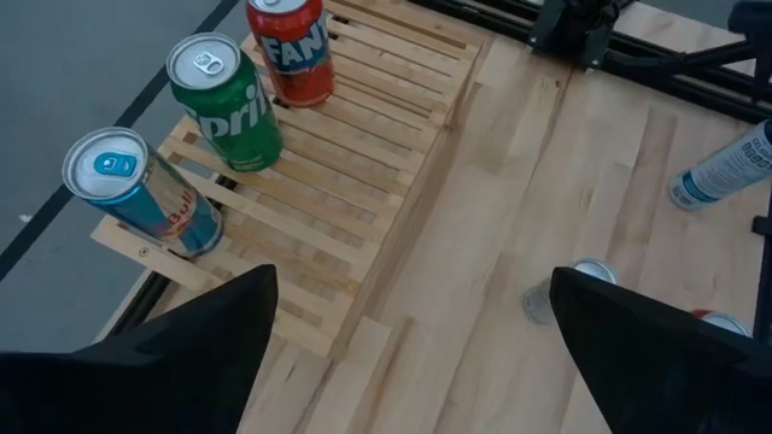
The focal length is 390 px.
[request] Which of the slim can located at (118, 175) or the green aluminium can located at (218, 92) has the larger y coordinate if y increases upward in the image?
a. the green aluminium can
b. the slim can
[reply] a.
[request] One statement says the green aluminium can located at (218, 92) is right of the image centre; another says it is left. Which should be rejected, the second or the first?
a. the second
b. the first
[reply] b.
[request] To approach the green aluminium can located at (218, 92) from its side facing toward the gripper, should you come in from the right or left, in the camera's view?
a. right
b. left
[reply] a.
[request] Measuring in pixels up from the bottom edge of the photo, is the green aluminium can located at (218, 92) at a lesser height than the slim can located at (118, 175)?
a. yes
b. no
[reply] b.
